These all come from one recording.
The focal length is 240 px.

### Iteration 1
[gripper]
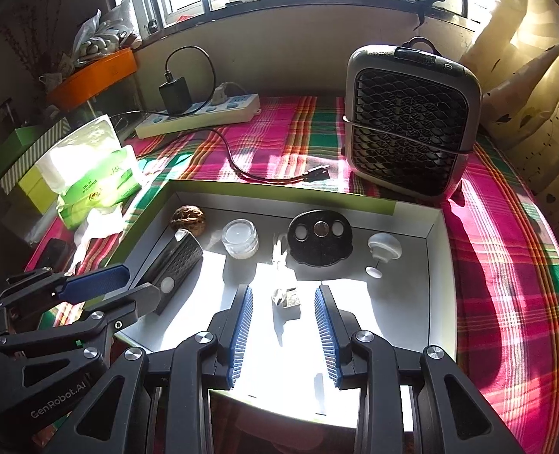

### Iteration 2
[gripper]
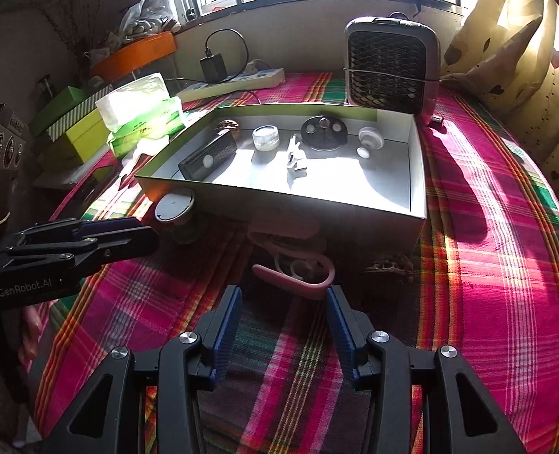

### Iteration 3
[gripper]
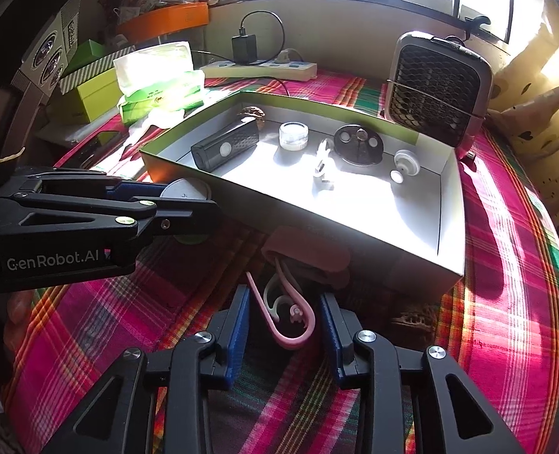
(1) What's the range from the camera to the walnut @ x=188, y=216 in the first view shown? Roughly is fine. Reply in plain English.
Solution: The depth is 19cm.
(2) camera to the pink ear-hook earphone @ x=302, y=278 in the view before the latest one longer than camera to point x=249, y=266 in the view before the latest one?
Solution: No.
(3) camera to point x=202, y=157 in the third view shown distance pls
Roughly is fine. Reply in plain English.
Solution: Roughly 18cm.
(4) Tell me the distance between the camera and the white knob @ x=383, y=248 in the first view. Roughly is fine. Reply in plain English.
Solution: Maybe 15cm.
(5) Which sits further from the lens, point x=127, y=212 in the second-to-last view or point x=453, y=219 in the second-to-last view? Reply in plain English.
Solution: I'd go with point x=127, y=212 in the second-to-last view.
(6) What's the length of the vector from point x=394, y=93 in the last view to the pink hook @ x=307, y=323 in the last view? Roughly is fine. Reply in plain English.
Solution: roughly 25cm
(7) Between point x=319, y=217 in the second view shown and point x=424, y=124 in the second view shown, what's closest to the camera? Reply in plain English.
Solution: Going with point x=319, y=217 in the second view shown.
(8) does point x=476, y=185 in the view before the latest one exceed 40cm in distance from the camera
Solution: No.
